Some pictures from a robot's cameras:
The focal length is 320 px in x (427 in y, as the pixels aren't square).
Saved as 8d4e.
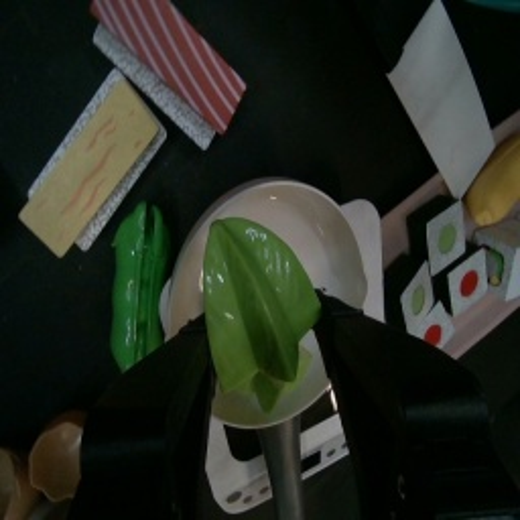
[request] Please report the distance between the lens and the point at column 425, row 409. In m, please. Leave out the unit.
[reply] 0.071
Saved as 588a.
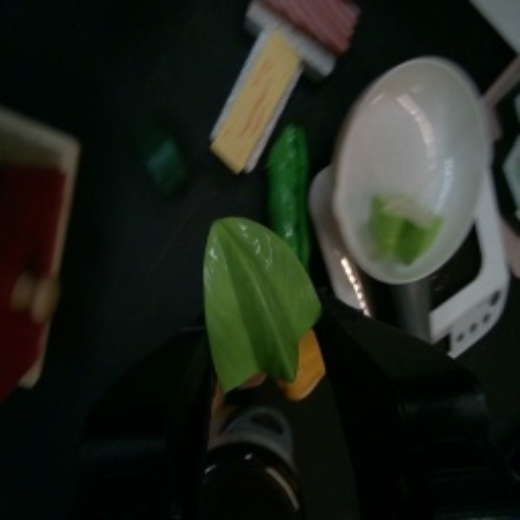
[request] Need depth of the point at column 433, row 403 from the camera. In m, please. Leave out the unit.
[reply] 0.072
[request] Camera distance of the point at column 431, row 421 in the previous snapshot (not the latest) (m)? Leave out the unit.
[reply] 0.071
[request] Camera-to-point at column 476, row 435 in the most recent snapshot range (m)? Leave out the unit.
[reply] 0.072
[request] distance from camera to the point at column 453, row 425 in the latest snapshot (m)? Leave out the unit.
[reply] 0.072
